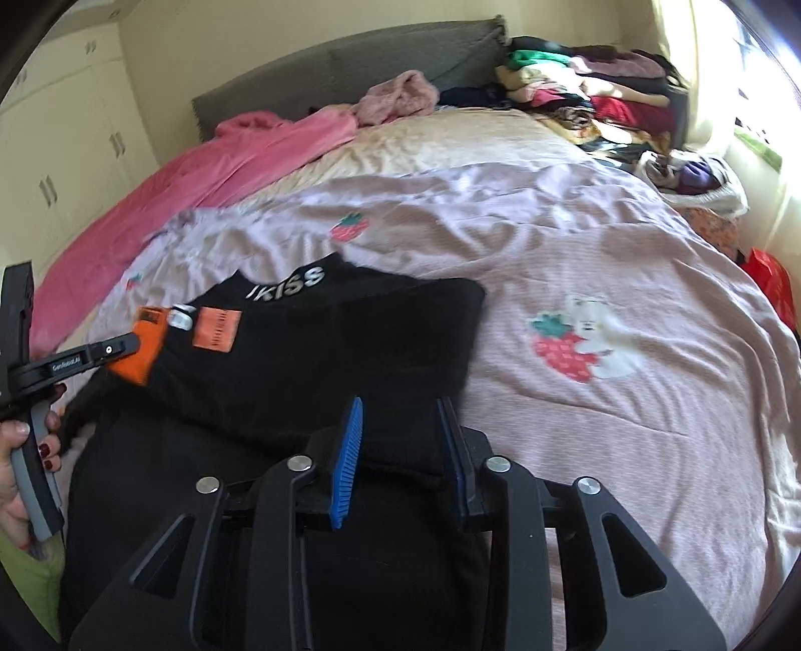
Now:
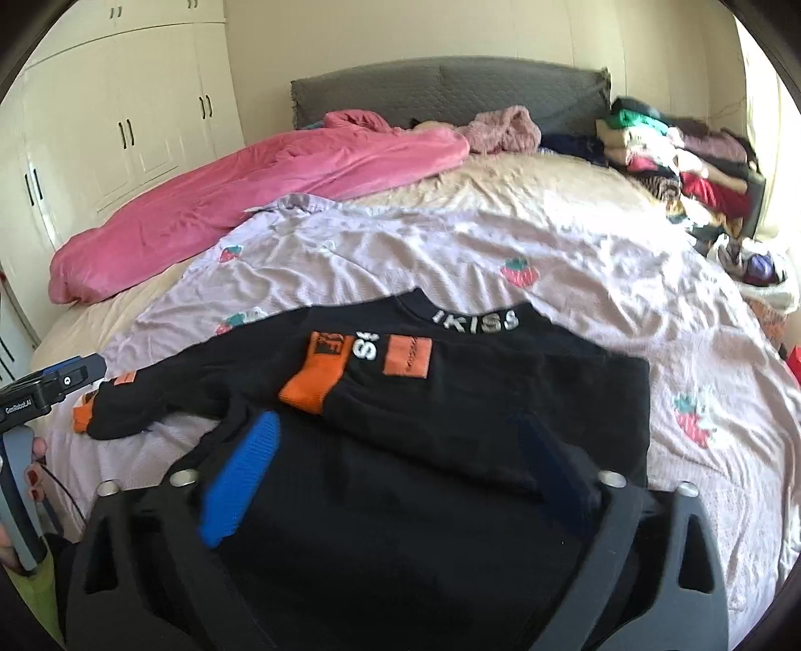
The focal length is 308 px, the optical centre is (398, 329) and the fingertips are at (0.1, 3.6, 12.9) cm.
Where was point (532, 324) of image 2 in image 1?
[333, 275]
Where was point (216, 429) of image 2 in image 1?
[95, 432]
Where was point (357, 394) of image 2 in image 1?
[172, 367]
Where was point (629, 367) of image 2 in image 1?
[438, 293]
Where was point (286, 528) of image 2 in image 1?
[123, 490]
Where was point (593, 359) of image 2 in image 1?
[390, 295]
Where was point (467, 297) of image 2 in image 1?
[291, 265]
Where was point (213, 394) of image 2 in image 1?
[96, 401]
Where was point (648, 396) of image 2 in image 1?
[474, 325]
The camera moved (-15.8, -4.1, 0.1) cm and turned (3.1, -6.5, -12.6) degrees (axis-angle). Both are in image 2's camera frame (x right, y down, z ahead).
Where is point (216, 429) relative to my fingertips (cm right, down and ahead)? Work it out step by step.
Match in image 1: (95, 432)
Lens distortion: too large to triangulate
Depth ≈ 22.5 cm
Right of the camera ≈ -15.9 cm
Down from the camera ≈ 8.8 cm
Offset = (right, down, depth) - fingertips = (-15.9, 8.8, 22.5) - (0.1, 3.6, 12.9) = (-16.0, 5.2, 9.6) cm
Between the fingers? no
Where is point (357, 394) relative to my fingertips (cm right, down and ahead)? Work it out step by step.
Match in image 1: (172, 367)
Lens distortion: too large to triangulate
Depth ≈ 25.8 cm
Right of the camera ≈ -3.5 cm
Down from the camera ≈ 5.6 cm
Offset = (right, down, depth) - fingertips = (-3.5, 5.6, 25.8) - (0.1, 3.6, 12.9) = (-3.6, 2.0, 12.9) cm
Between the fingers? no
